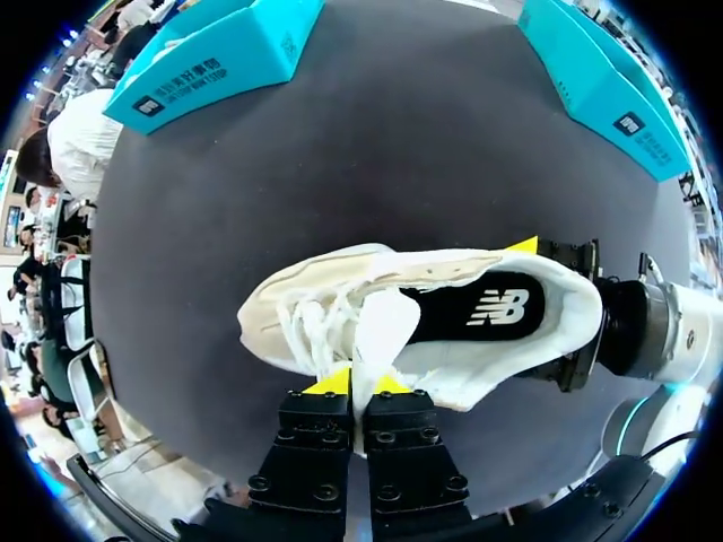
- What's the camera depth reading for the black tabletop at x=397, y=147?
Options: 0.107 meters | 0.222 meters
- 0.222 meters
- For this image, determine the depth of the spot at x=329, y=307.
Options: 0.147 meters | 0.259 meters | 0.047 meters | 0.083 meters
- 0.147 meters
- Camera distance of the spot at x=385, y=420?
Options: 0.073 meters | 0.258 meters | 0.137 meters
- 0.073 meters
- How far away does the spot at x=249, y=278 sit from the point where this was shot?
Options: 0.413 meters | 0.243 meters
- 0.243 meters
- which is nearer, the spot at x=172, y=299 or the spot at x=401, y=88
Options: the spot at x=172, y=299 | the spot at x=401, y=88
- the spot at x=401, y=88
